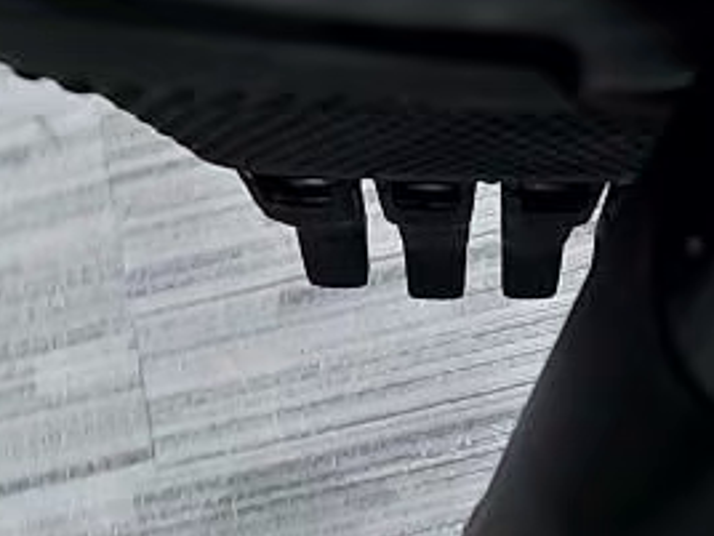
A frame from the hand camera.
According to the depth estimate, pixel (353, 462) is 65.1 centimetres from the camera.
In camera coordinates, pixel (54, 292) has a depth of 76.0 centimetres.
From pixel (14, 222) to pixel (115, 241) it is 9.4 centimetres.
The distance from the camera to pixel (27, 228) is 78.7 centimetres.
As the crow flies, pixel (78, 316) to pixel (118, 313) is 3.4 centimetres.
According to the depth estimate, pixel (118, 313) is 74.1 centimetres from the camera.
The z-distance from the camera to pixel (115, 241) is 76.7 centimetres.
